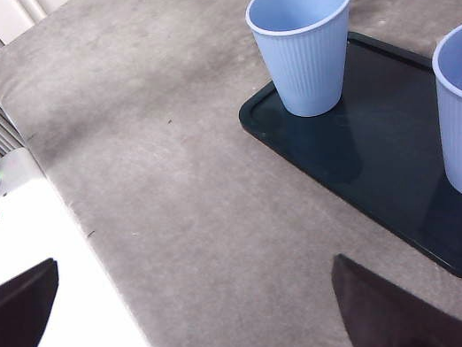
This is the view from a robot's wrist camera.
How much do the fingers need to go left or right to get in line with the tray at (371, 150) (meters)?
Right: 0.150 m
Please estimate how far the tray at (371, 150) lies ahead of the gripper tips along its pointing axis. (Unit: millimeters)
222 mm
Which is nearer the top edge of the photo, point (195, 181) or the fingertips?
Point (195, 181)
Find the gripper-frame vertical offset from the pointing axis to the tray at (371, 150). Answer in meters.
Down: 0.033 m
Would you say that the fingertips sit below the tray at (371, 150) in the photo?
Yes
